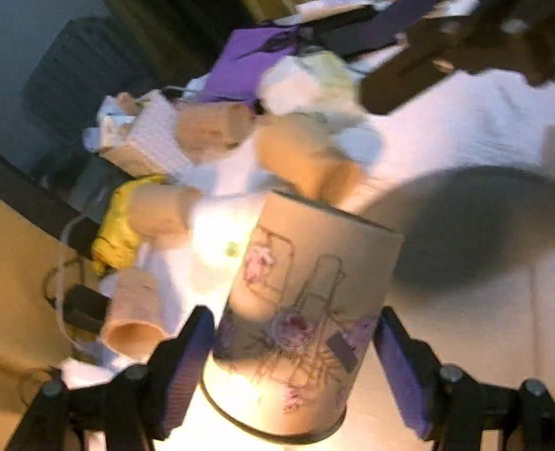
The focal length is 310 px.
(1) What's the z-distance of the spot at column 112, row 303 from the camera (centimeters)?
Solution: 28.6 centimeters.
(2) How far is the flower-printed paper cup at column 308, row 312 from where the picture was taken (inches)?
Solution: 3.6 inches.
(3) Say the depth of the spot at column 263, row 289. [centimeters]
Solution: 9.9 centimeters.
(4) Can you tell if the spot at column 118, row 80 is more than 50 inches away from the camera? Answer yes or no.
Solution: No.
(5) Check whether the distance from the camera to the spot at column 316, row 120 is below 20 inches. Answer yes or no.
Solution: Yes.
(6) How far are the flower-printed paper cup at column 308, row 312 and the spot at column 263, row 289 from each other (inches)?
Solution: 0.7 inches.
